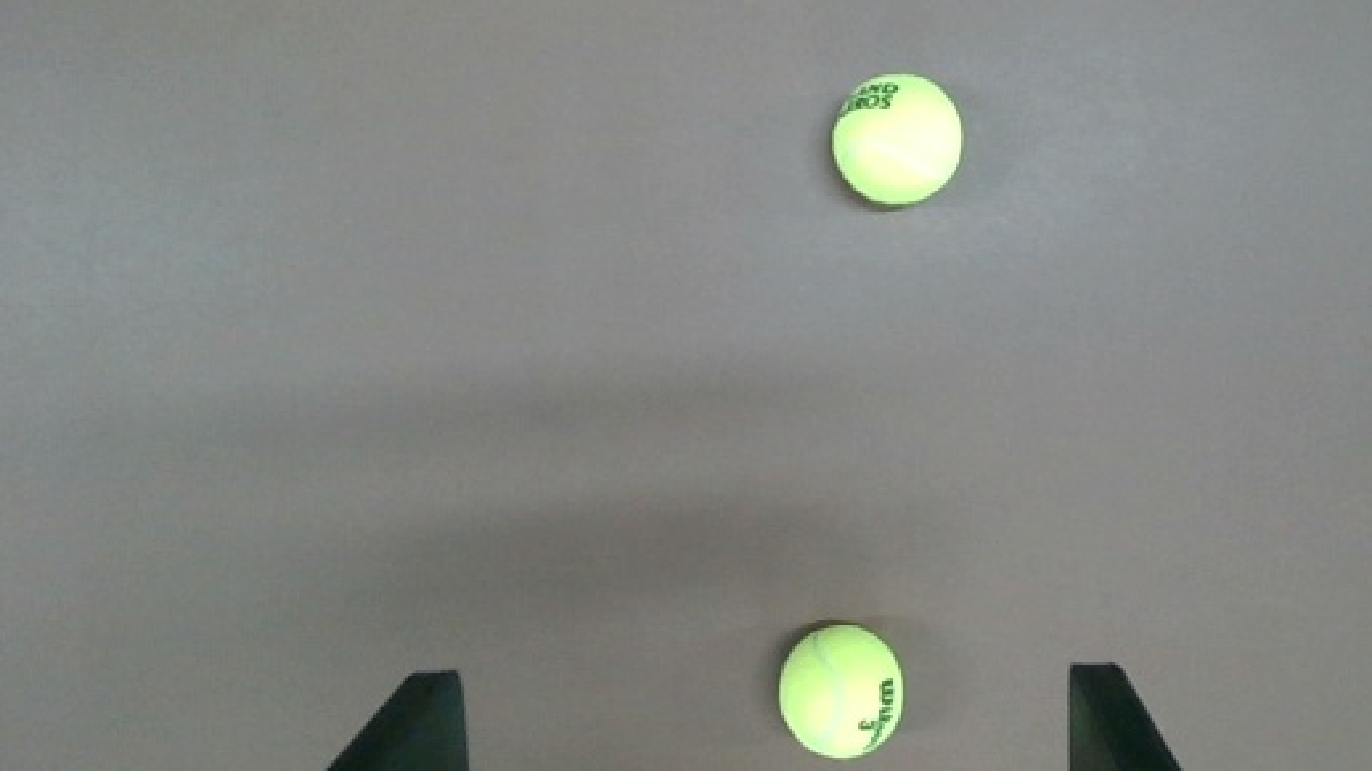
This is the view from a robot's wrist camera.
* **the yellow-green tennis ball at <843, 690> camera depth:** 51.6 cm.
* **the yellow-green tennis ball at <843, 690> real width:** 6.3 cm.
